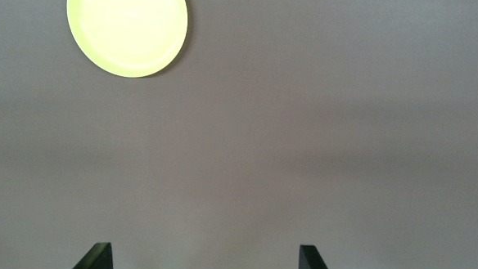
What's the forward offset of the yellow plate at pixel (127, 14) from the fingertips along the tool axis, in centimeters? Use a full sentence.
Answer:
Along where the gripper points, the separation between its tips and the yellow plate at pixel (127, 14) is 36.2 centimeters.
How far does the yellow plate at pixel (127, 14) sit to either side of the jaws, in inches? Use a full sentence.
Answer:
The lateral move that lines the hand up with the yellow plate at pixel (127, 14) is 5.9 inches to the left.
